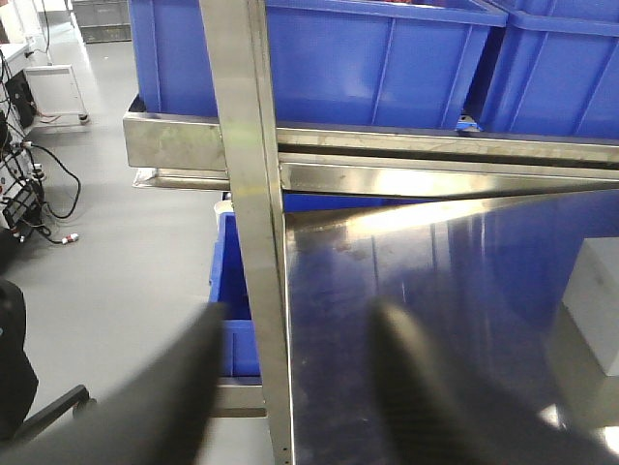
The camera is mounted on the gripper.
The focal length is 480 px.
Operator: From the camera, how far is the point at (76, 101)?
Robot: 112.0 in.
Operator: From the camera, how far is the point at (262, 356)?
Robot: 31.4 in.
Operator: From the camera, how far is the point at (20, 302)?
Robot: 38.0 in.
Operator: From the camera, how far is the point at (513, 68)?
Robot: 25.1 in.
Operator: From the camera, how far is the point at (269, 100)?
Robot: 22.7 in.
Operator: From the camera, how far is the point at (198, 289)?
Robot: 67.1 in.
